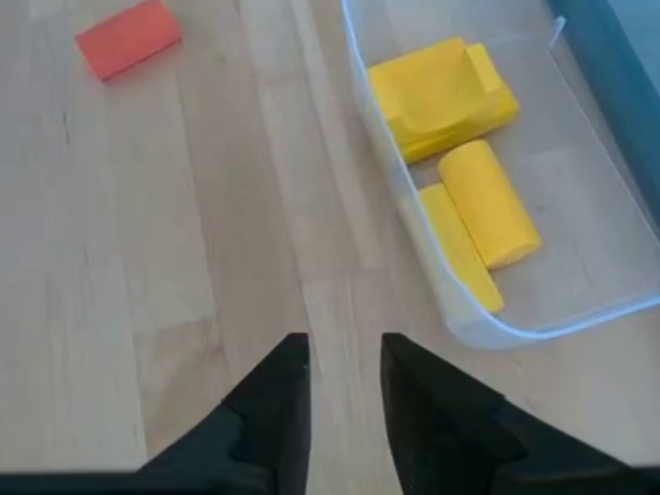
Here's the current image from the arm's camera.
Q: How close are the fingertips to the red block at (132, 36), distance-wise in metres? Answer in JSON.
A: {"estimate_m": 0.305}
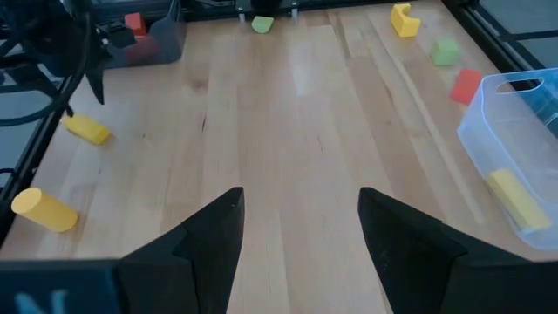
Q: How close are the fingertips to the white rectangular bin at (506, 129), distance-wise in metres? Answer in JSON.
A: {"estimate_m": 0.428}
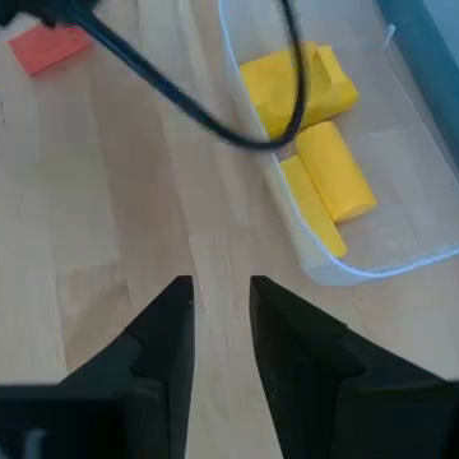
Q: How close are the fingertips to the red block at (45, 45), distance-wise in metres? Answer in JSON.
A: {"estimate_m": 0.307}
